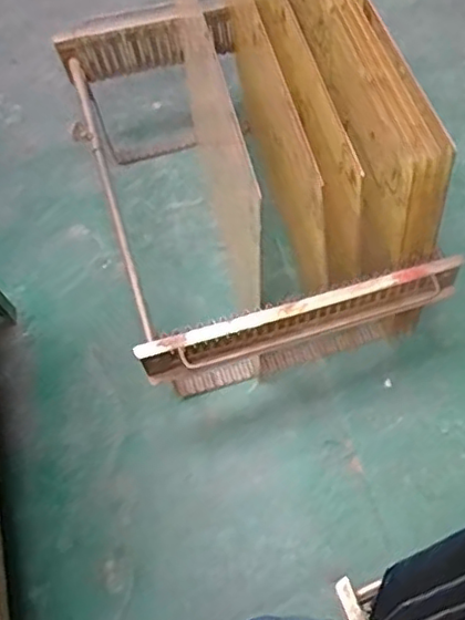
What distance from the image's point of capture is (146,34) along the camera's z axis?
3.569 ft

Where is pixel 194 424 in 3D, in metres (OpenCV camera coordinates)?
(-0.050, 0.164, 0.978)

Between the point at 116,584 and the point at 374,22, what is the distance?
75.2cm

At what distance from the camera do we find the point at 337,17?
80.8 cm

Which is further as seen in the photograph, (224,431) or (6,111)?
(6,111)

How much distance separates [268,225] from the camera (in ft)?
3.593

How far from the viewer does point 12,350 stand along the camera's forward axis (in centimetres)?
106.3

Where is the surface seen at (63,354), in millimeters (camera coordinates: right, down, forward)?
(-240, 70, 1056)

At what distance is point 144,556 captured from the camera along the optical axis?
90.1cm

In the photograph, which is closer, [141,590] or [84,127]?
[141,590]

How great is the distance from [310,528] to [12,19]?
42.69 inches

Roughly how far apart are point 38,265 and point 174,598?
55.2cm

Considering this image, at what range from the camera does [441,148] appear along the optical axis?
0.676 meters

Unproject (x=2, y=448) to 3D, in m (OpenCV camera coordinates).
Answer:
(-0.306, 0.193, 0.988)

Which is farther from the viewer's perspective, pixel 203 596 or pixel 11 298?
pixel 11 298

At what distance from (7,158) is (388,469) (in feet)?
2.720

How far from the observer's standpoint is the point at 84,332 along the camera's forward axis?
3.494 ft

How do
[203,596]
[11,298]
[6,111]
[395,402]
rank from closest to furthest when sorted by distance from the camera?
1. [203,596]
2. [395,402]
3. [11,298]
4. [6,111]

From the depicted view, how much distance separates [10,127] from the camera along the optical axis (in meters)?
1.276

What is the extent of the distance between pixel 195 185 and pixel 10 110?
1.165ft

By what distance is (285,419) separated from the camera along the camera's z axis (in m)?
0.961

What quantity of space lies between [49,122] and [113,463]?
63.3 cm

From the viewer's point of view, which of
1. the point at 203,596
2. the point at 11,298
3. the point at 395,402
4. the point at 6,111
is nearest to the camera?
the point at 203,596
